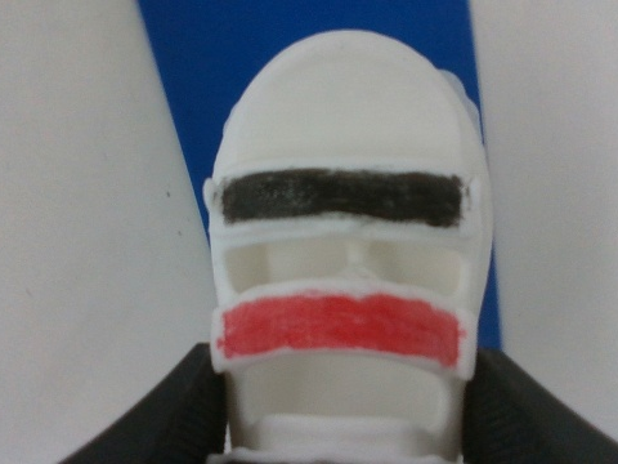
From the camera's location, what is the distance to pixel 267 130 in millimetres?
103

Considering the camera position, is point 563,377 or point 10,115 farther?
point 563,377

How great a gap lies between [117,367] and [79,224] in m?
0.049

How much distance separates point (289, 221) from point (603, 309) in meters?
0.162

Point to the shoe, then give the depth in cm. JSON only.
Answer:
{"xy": [345, 258], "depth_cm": 9.5}

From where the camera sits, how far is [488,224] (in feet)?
0.646

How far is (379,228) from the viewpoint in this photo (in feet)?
0.311

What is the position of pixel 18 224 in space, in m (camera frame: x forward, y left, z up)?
(0.173, 0.086, 0.002)

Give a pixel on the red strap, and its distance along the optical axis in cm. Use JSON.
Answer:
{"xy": [340, 328], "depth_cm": 9.0}

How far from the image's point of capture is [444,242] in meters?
0.097

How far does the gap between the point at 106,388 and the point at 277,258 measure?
0.121 meters

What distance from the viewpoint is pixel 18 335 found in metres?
0.182

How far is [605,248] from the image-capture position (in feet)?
0.675

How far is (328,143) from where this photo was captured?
99mm

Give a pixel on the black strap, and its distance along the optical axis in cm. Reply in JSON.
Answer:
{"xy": [341, 197], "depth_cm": 9.5}

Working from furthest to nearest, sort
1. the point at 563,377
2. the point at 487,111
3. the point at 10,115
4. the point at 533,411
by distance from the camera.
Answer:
the point at 563,377
the point at 487,111
the point at 10,115
the point at 533,411

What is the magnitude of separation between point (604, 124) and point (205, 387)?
0.162m

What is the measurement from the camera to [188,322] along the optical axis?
0.191m

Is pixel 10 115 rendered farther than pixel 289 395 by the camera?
Yes

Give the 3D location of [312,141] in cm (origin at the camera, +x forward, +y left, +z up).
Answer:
(9.9, -0.1, 1.6)
